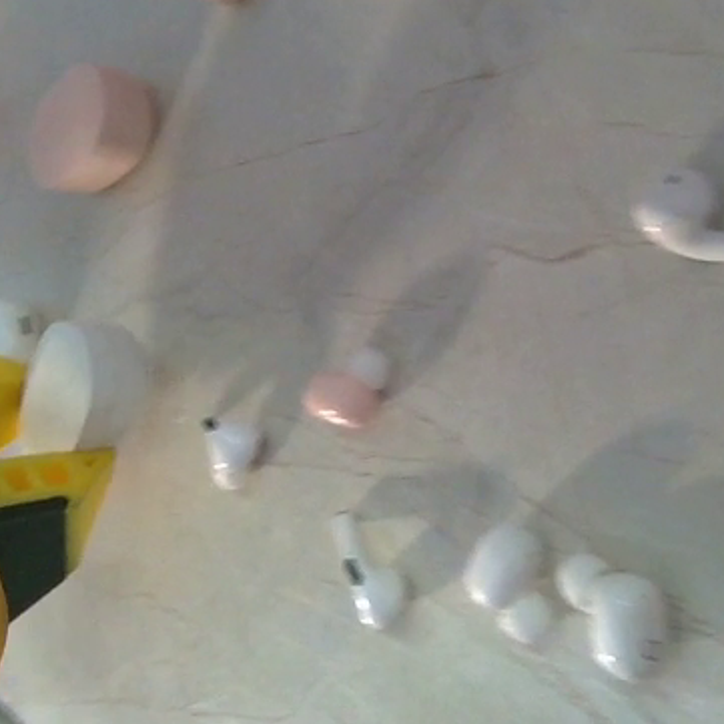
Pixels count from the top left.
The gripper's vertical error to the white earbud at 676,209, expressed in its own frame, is 0.016 metres up.
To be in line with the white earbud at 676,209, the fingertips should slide 0.060 metres right.
